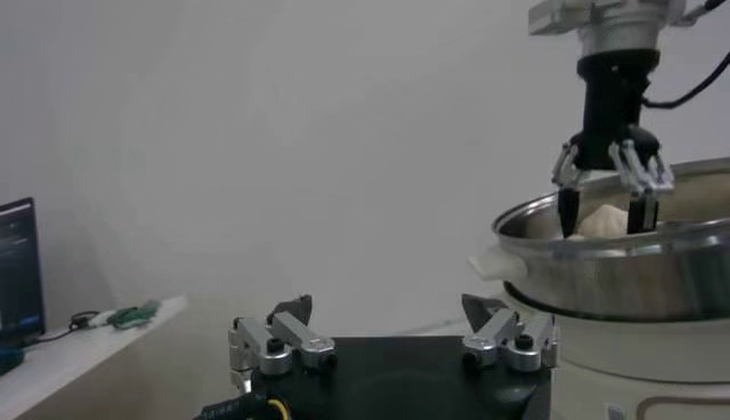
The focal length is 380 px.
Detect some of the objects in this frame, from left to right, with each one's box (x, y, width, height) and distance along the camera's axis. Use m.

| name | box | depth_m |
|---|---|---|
| black computer monitor | [0, 199, 46, 147] | 0.663 |
| green object | [107, 300, 54, 30] | 0.558 |
| stainless steel steamer pot | [493, 159, 237, 163] | 0.283 |

